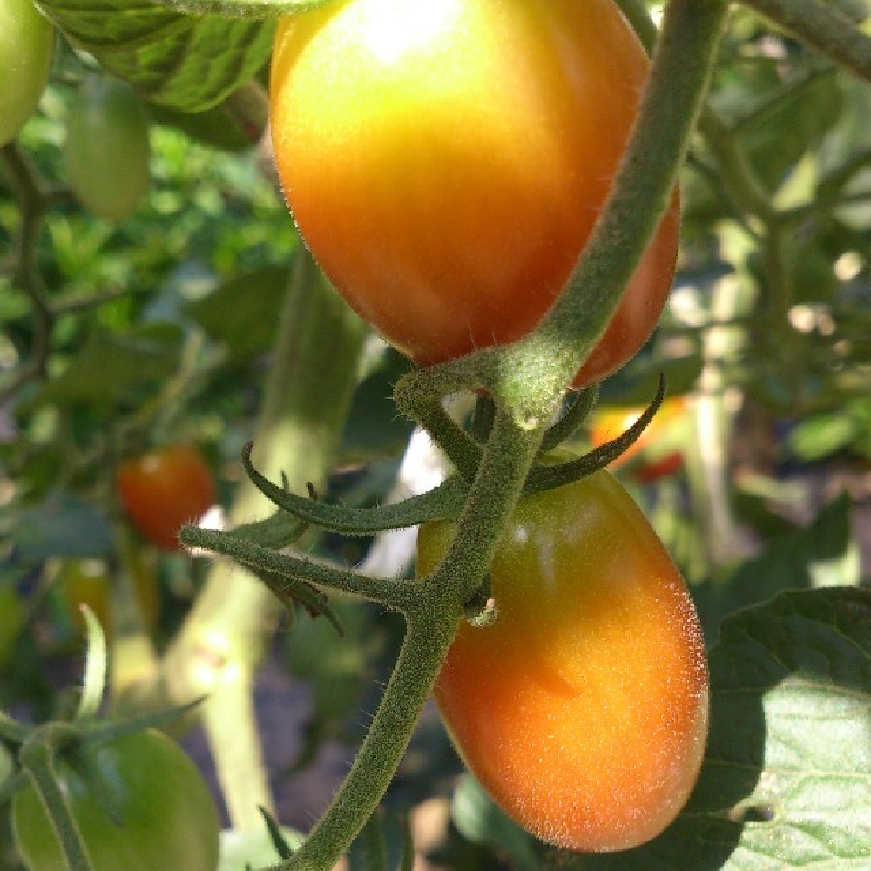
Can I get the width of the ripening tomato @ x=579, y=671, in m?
0.033 m
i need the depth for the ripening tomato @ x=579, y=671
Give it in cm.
20.6 cm
